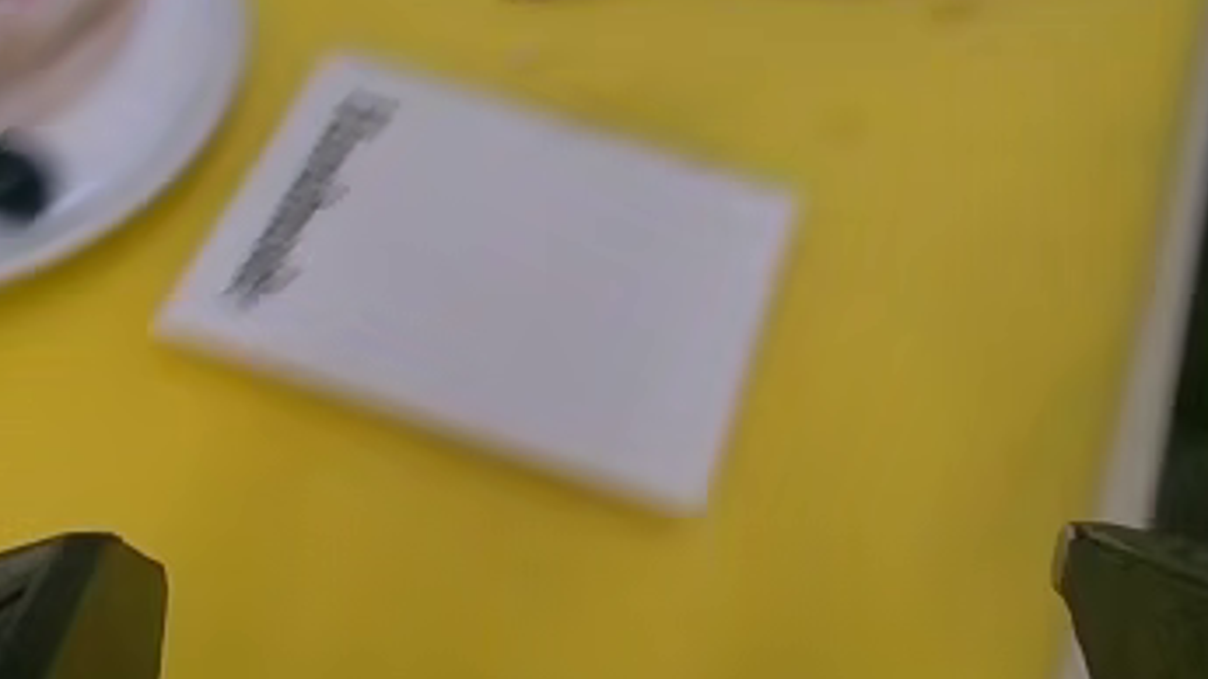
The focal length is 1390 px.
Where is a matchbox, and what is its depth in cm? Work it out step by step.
Position in the image: (484, 267)
Edge pixels: (240, 190), (752, 360)
Size in the image = √((752 − 240)² + (360 − 190)²) = 539 px
True size ≈ 8.7 cm
Depth = focal length × true size / size in the image = 1390 × 8.7 / 539 = 22.4 cm
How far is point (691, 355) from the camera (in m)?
0.220
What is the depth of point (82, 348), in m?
0.212
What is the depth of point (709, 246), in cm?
23.3
